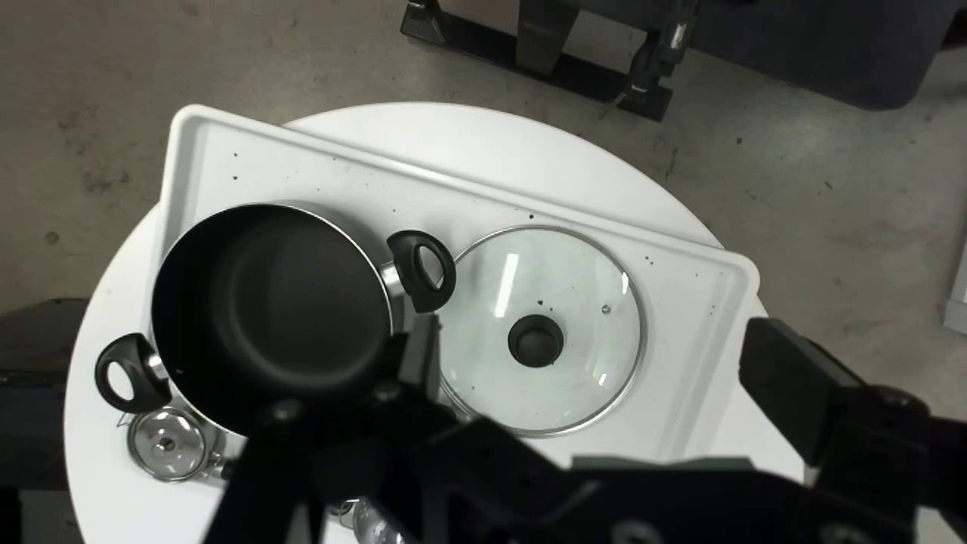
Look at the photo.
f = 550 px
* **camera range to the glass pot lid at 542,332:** 597 mm
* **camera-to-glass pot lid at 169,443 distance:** 680 mm
